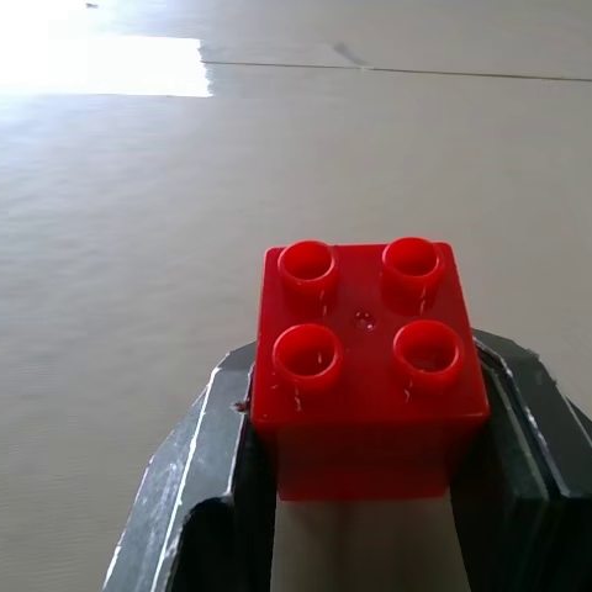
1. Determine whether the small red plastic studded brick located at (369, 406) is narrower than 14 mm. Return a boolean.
false
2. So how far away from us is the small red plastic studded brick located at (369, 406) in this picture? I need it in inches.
2.5 in
